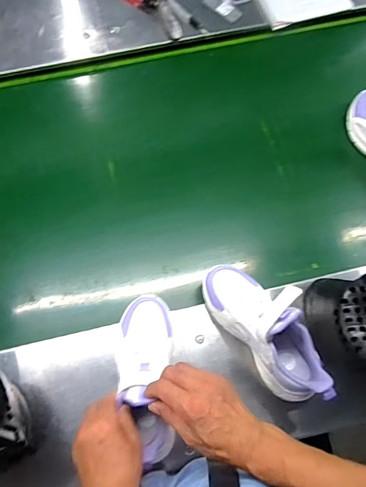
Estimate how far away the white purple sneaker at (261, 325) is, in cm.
54.1
